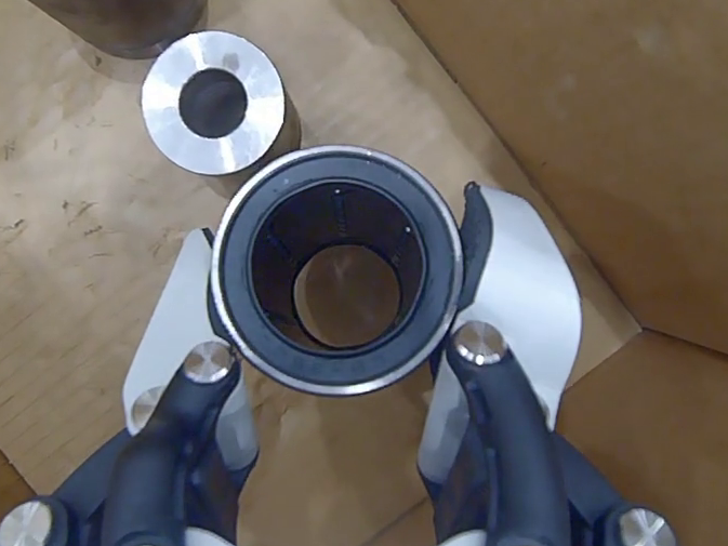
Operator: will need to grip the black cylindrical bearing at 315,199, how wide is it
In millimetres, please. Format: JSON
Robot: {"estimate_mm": 48}
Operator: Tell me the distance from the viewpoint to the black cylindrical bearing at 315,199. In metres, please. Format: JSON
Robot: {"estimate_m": 0.107}
